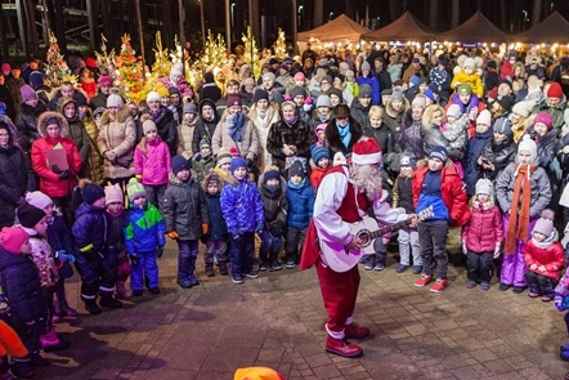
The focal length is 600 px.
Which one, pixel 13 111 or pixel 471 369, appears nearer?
pixel 471 369

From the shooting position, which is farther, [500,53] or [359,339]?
[500,53]

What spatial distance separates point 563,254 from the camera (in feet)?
21.8

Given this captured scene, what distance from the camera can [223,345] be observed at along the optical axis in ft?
19.9

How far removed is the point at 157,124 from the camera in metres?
9.89

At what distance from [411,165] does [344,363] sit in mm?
3197

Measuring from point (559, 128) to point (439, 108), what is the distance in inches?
79.2

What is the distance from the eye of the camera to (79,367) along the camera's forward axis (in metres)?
5.78

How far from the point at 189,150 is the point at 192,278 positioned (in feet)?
9.92

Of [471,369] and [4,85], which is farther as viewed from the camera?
[4,85]

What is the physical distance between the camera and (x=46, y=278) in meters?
5.88

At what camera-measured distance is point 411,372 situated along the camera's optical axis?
5439 millimetres

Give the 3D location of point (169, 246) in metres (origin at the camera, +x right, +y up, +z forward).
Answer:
(-1.71, -0.86, 9.13)

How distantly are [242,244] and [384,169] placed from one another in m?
2.98

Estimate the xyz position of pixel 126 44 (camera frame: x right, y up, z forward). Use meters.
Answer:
(-4.79, 4.43, 19.24)

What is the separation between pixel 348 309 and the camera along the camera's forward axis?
5.83 m

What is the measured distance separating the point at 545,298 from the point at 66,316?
5532 millimetres

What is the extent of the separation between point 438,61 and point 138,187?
14.6 meters

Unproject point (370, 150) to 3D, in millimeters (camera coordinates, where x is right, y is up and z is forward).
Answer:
(830, 382, 5750)

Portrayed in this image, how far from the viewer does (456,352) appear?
18.9 ft

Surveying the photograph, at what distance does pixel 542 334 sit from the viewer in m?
6.04

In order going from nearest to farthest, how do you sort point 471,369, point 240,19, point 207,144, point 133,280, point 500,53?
point 471,369 → point 133,280 → point 207,144 → point 500,53 → point 240,19

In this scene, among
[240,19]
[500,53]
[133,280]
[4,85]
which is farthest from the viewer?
[240,19]
